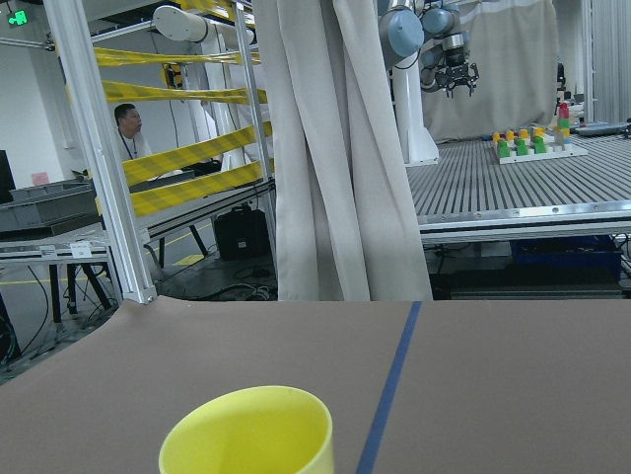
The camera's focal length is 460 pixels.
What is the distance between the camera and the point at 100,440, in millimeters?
About 368 mm.
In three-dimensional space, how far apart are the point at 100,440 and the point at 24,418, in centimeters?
About 10.6 cm.
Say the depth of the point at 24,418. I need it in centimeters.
About 41.8 cm.
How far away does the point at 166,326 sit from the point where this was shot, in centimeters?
About 58.0 cm.
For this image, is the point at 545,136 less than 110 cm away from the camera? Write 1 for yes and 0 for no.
0
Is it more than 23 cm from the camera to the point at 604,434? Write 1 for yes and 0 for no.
1
